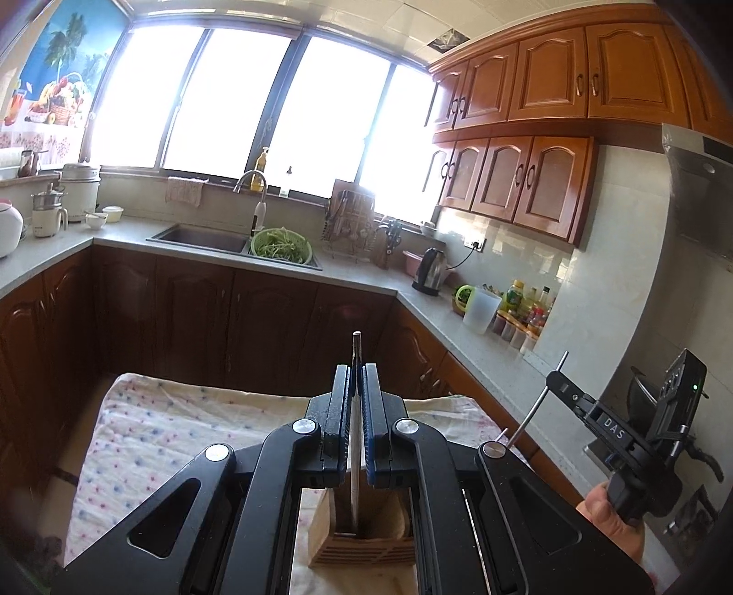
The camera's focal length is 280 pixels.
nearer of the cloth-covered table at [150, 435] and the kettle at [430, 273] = The cloth-covered table.
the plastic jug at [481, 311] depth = 103.4 centimetres.
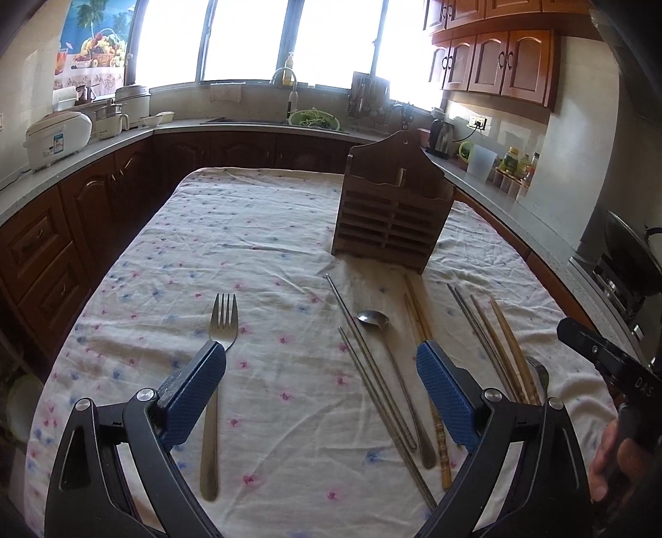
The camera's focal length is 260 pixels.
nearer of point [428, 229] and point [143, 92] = Point [428, 229].
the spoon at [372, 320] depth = 26.2 centimetres.
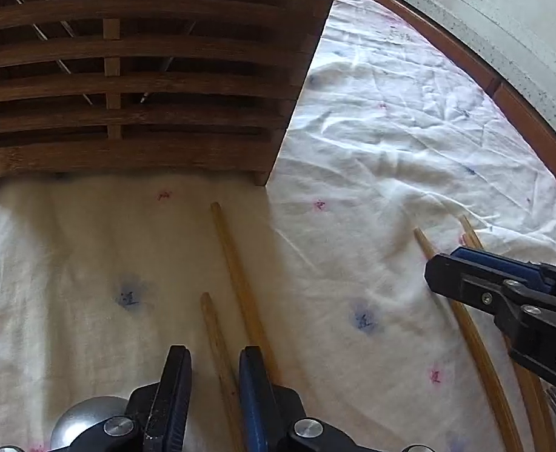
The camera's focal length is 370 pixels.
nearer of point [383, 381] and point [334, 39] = Point [383, 381].
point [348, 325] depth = 14.9 centimetres.
